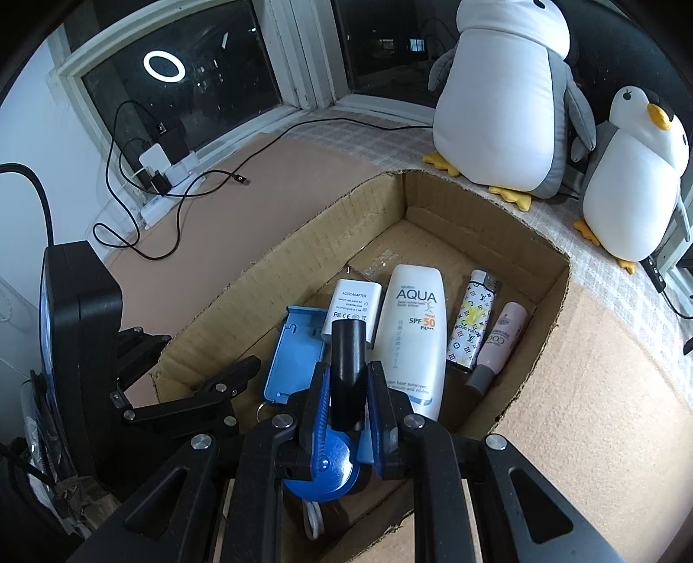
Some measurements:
Measured from the camera, pixel 165,434 is 10.3 centimetres away.
The direct distance between pixel 139,233 and pixel 528,172 works out to 54.8 centimetres.
Measured from the camera, pixel 508,278 is 19.7 centimetres away.
distance from pixel 403,387 to pixel 289,120 is roughly 56.7 centimetres
From where the picture was taken, pixel 289,120 is about 47.1 centimetres away.
The camera depth at pixel 441,83 is 24.4 centimetres.
By my estimate, pixel 403,387 is 14.5 centimetres from the camera.
